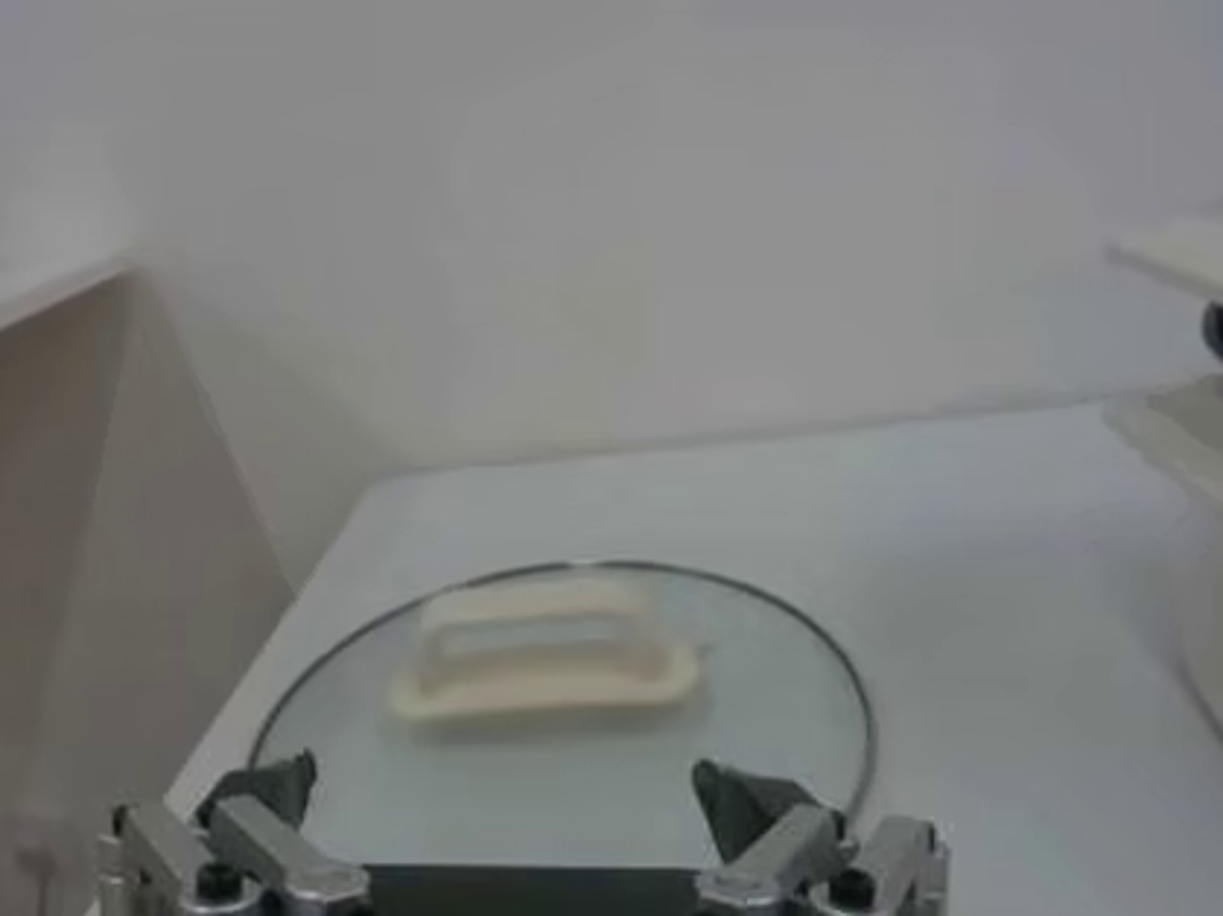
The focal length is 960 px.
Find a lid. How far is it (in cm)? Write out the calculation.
Position in the image: (509, 722)
Endpoints: (272, 714), (871, 714)
Span in pixels = 871 - 272 = 599 px
Physical span ≈ 28.1 cm
Depth = focal length × physical span / span in pixels = 960 × 28.1 / 599 = 45.0 cm
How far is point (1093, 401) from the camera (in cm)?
61.8
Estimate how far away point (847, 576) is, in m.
0.502
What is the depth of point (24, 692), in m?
0.944
